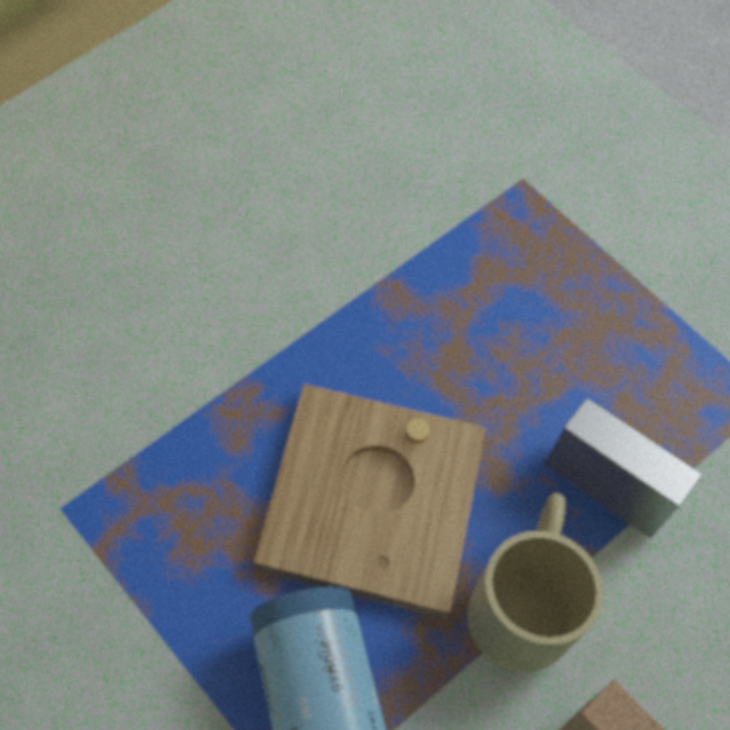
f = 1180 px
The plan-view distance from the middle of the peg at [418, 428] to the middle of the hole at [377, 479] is 46 mm.
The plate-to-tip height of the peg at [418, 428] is 8 mm.
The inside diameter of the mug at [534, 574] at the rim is 65 mm.
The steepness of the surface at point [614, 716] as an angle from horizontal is 0°.
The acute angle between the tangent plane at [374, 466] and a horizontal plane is 0°.
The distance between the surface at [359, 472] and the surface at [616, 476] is 176 mm.
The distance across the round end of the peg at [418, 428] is 16 mm.
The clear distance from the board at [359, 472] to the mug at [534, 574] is 12 mm.
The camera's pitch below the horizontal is 61°.
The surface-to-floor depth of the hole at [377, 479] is 10 mm.
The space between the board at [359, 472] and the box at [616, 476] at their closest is 47 mm.
